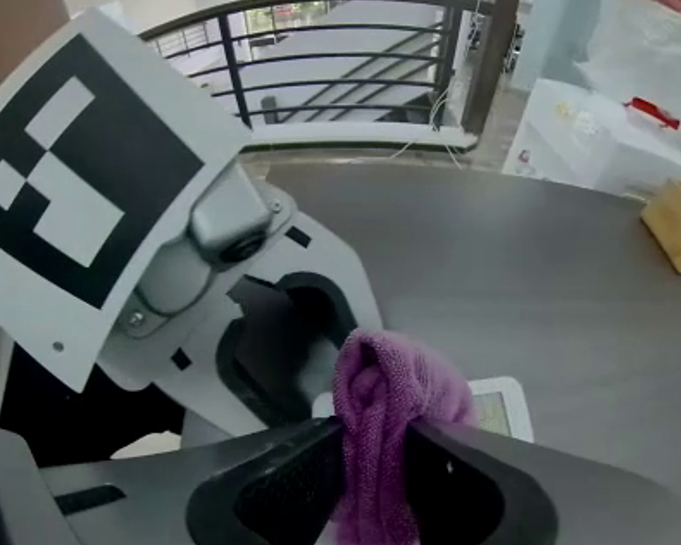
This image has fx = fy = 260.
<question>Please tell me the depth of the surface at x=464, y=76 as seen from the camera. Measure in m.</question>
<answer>1.456</answer>
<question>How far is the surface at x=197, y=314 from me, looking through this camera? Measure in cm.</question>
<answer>9.7</answer>
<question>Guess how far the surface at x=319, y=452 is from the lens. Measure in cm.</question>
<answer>8.1</answer>
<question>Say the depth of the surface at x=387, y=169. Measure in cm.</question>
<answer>31.4</answer>
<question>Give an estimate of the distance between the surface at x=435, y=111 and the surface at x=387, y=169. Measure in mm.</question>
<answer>1883</answer>
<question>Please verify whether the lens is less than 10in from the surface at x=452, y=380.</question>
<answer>Yep</answer>
